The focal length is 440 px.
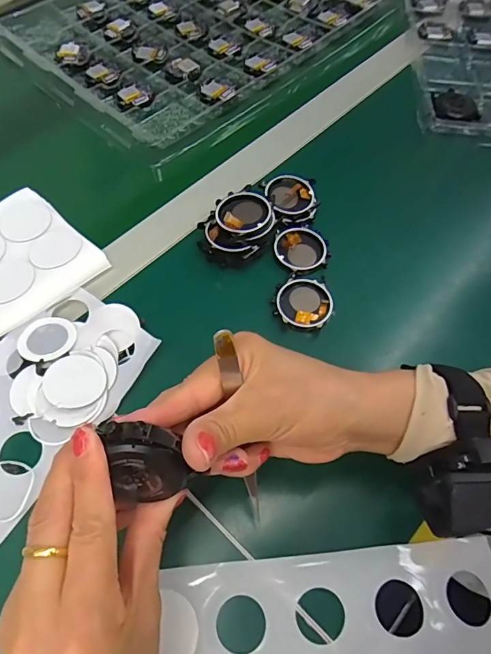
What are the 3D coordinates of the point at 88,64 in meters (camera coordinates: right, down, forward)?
(-0.180, -0.302, 0.506)

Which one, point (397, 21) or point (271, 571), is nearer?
point (271, 571)

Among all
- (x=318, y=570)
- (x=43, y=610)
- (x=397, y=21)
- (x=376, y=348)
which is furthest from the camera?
(x=376, y=348)

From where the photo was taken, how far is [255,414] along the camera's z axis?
203mm

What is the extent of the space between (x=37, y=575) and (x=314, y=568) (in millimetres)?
166

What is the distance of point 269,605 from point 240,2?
0.667m

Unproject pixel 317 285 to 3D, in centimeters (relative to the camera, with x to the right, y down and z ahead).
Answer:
(5.9, -3.4, 36.0)

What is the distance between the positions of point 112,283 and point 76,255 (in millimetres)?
43

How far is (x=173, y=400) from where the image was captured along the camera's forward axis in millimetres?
207

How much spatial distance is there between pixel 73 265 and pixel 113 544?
0.251m

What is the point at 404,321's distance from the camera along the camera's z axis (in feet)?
2.373

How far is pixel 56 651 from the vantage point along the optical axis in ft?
0.490

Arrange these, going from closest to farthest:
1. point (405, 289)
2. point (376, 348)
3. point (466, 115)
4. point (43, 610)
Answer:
point (43, 610)
point (466, 115)
point (405, 289)
point (376, 348)

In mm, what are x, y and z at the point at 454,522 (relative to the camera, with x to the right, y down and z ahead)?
(101, 95, 213)

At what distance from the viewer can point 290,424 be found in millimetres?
208

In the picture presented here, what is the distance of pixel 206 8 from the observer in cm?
56.5

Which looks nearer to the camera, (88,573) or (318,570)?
(88,573)

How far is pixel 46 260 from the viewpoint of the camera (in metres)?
0.365

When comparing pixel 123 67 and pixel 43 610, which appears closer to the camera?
pixel 43 610

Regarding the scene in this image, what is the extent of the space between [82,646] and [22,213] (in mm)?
347

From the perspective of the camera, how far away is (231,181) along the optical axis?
1.365 ft

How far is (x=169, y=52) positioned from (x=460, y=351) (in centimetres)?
56.6

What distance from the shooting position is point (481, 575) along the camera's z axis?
273mm
